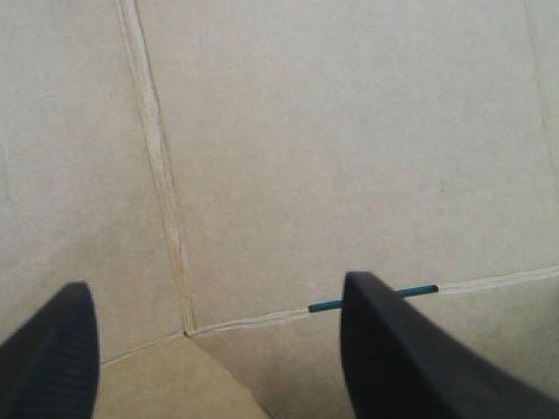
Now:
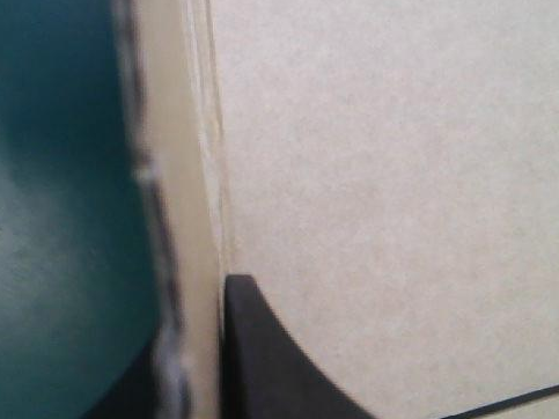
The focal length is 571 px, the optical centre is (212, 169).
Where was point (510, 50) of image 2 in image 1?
[266, 59]
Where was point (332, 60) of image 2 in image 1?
[149, 54]
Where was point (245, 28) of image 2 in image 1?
[96, 29]
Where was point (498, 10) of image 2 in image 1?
[256, 33]
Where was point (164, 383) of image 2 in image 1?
on the gripper
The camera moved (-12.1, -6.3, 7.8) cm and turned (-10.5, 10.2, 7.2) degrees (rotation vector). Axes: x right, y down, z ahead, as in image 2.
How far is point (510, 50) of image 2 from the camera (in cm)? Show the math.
Same point in image 1: (266, 59)
Lens distortion: small
Corrected for the turn = (266, 59) rotated by (10.5, -10.2, -7.2) degrees = (142, -55)
Parallax in x = 142 - 510 = -368 px
Pixels from centre = 142 - 212 = -70 px
Depth = (focal length × move right - pixels from centre × move ahead) / parallax = (571 × (-12.1) - (-70) × 7.8) / (-368) = (-6909.1 - (-546)) / (-368) = -6363.1 / (-368) = 17.3 cm
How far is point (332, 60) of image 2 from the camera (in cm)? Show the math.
Same point in image 1: (149, 54)
Lens distortion: small
Corrected for the turn = (149, 54) rotated by (10.5, -10.2, -7.2) degrees = (14, -51)
Parallax in x = 14 - 332 = -318 px
Pixels from centre = 14 - 212 = -198 px
Depth = (focal length × move right - pixels from centre × move ahead) / parallax = (571 × (-12.1) - (-198) × 7.8) / (-318) = (-6909.1 - (-1544.4)) / (-318) = -5364.7 / (-318) = 16.9 cm
